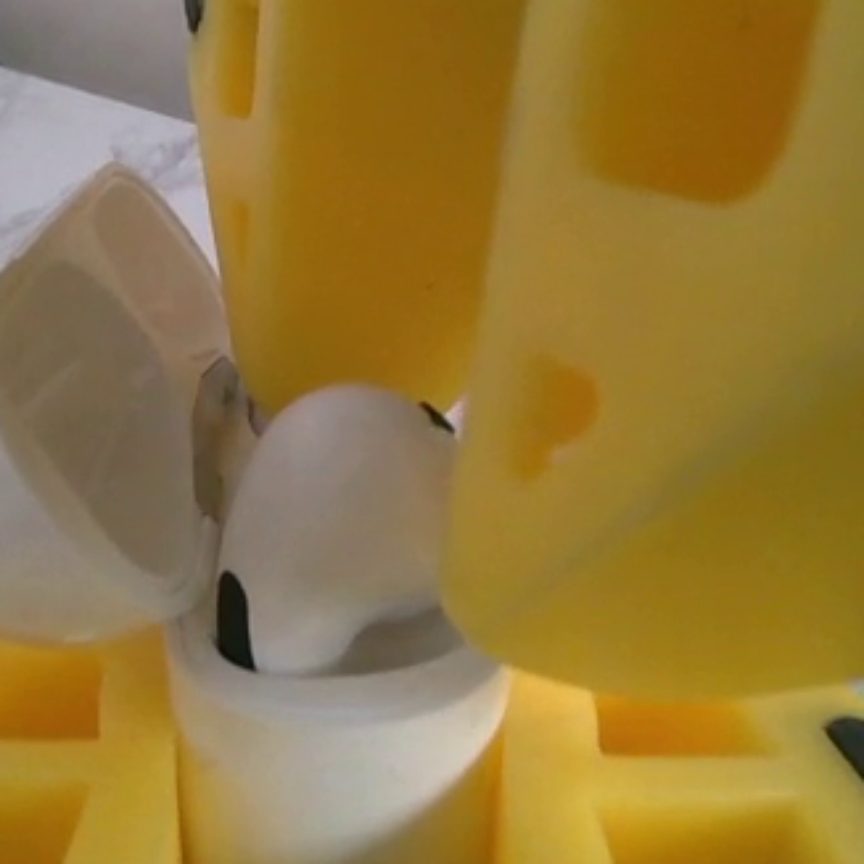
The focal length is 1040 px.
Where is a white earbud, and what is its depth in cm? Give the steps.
Location: (336, 508)
Endpoints: (317, 673), (349, 387)
Apparent size = √((349 − 317)² + (673 − 387)²) = 288 px
Real size ≈ 1.7 cm
Distance = focal length × real size / apparent size = 1040 × 1.7 / 288 = 6.1 cm
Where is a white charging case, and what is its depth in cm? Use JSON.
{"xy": [331, 764], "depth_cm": 5.4}
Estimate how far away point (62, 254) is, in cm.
7.5
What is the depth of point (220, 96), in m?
0.084
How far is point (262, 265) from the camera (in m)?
0.076
